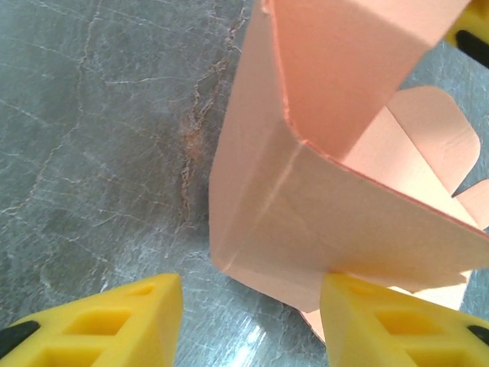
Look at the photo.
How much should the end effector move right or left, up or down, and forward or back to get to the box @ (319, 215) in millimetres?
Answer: 15 mm right / 31 mm up / 9 mm back.
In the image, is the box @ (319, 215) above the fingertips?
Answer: Yes.
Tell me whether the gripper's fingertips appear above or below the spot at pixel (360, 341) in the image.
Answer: Above.
